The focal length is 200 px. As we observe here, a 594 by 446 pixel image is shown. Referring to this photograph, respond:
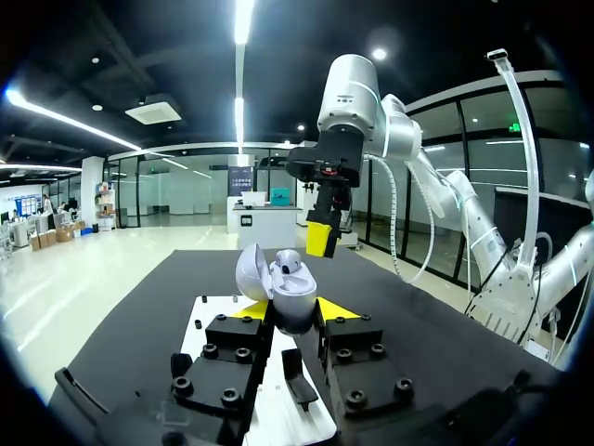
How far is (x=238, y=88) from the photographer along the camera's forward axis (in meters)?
2.162

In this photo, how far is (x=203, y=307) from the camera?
30.0cm

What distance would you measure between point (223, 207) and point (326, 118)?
477.3 cm

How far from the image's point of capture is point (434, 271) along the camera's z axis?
1887mm

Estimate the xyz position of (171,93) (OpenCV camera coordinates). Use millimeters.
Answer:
(-2061, -2128, 2069)

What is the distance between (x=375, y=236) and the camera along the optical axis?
3254 millimetres

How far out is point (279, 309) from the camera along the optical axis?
0.102 m

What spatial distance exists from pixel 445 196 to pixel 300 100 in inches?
126.25

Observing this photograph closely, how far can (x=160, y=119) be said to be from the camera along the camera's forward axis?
99.23 inches

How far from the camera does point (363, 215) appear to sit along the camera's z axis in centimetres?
358.2

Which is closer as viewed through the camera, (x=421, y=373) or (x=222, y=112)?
(x=421, y=373)

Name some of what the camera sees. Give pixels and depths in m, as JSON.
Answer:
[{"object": "open earbud case", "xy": [278, 283], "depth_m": 0.105}]

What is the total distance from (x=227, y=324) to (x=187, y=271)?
476 millimetres

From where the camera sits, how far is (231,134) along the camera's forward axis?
13.442 ft

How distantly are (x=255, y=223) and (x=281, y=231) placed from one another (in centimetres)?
36.2

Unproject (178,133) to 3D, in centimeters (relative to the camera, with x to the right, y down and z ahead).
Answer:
(-282.5, -216.4, 353.8)

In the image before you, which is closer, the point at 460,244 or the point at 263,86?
the point at 460,244

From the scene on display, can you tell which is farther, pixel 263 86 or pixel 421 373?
pixel 263 86
